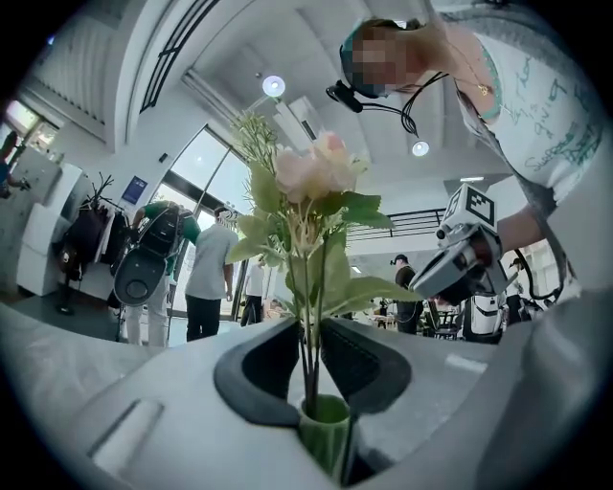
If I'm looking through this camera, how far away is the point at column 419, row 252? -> Depth: 353.0 cm.
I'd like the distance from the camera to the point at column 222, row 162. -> Roughly 309.0 cm.
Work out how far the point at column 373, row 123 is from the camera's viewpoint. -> 354.8 cm.
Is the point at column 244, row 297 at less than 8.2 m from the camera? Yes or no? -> yes
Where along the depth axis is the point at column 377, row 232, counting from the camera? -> Roughly 428.9 cm.
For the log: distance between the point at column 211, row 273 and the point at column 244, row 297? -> 273.0 cm or so.
